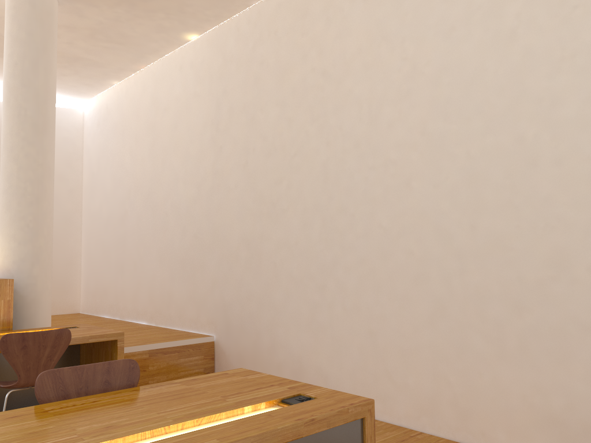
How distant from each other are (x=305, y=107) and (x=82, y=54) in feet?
11.0

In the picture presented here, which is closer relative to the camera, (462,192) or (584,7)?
(584,7)

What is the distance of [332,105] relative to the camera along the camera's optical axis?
3.92 metres

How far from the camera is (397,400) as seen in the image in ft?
11.0

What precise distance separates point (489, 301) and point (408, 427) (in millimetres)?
1014

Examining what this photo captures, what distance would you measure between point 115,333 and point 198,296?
1.70 m

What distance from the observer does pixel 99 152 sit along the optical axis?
291 inches

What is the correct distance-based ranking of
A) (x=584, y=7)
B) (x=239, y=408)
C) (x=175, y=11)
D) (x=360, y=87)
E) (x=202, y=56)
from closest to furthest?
(x=239, y=408) < (x=584, y=7) < (x=360, y=87) < (x=175, y=11) < (x=202, y=56)

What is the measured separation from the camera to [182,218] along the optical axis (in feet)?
18.2

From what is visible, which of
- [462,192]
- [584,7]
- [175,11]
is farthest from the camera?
[175,11]

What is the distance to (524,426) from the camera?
274 centimetres

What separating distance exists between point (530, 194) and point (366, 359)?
5.15ft

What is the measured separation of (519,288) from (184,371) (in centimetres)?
314

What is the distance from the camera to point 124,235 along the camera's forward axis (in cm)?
663

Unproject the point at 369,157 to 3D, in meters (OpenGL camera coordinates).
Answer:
(0.52, 0.46, -3.62)

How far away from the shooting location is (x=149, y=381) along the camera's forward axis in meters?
4.50

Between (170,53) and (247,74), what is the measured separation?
64.3 inches

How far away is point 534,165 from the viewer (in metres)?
2.76

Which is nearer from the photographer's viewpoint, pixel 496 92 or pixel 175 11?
pixel 496 92

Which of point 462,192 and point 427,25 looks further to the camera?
point 427,25

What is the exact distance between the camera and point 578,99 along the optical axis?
260 cm

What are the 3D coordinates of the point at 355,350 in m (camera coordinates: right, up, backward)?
(0.43, -0.92, -3.64)

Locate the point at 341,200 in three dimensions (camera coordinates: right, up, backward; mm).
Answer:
(341, 157, -3804)
